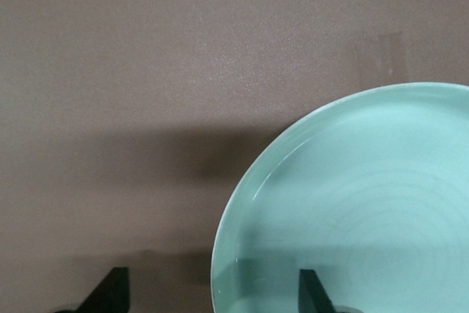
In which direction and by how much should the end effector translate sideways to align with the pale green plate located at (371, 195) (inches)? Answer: 3.1 inches right
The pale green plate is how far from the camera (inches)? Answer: Approx. 6.2 inches
